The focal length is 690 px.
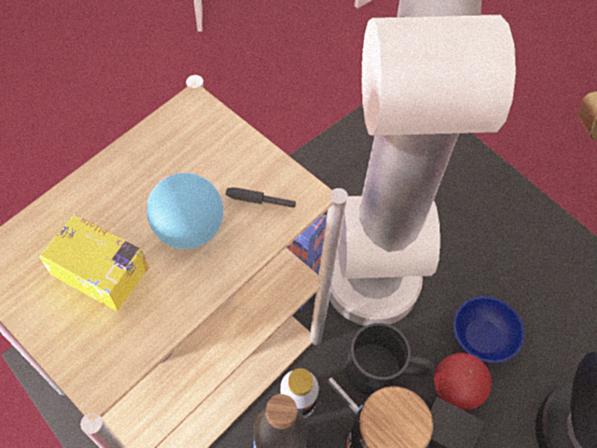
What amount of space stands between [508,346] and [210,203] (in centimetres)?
55.4

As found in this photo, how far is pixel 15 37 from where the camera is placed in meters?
2.165

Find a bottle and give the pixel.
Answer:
[280,425]

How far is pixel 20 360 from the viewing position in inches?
36.27

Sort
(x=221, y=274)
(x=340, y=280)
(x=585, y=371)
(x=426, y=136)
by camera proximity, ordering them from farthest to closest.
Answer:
(x=340, y=280), (x=585, y=371), (x=426, y=136), (x=221, y=274)

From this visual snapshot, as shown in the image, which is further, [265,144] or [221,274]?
[265,144]

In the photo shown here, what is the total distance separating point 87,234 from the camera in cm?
55.9

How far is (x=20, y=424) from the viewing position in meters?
1.582

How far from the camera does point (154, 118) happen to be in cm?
66.4

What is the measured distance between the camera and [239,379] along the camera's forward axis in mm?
913

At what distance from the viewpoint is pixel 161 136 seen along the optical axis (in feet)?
2.143

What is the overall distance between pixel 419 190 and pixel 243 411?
0.383 meters

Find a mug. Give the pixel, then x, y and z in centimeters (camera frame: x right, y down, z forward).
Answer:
(381, 358), at (11.2, 18.1, 93.7)

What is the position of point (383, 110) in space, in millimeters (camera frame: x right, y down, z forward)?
(71, -94, 580)

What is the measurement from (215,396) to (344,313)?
0.679ft

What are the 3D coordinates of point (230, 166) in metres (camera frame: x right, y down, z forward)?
(-0.062, -0.053, 0.639)

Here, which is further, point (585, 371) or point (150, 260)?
point (585, 371)

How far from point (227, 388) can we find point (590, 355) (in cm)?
44.1

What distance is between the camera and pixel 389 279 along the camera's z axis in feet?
2.939
